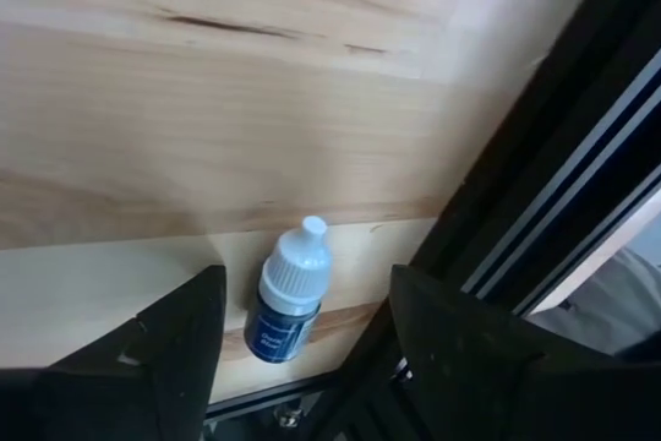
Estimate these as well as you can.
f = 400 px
### If the end effector should aim straight at the small bottle at (296,268), what in-plane move is needed in centimeters?
left: 0.6 cm, then up: 0.7 cm

